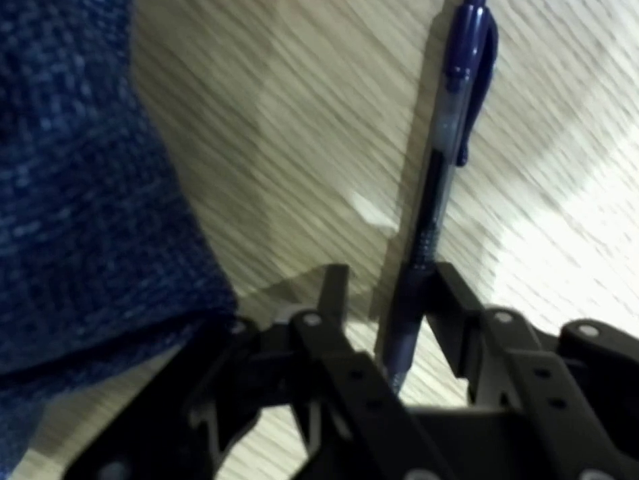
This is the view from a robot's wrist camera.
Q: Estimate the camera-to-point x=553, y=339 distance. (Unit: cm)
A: Around 13.0 cm
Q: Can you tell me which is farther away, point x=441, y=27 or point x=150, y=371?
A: Point x=150, y=371
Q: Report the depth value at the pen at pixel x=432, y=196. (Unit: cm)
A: Around 16.1 cm
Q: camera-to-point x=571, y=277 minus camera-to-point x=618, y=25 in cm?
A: Around 2.8 cm
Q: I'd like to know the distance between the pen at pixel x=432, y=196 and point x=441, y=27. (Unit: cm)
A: Around 5.0 cm
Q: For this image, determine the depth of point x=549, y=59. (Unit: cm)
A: Around 15.4 cm
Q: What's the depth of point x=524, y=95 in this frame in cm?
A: Around 15.7 cm
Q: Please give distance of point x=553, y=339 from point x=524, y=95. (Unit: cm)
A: Around 7.6 cm
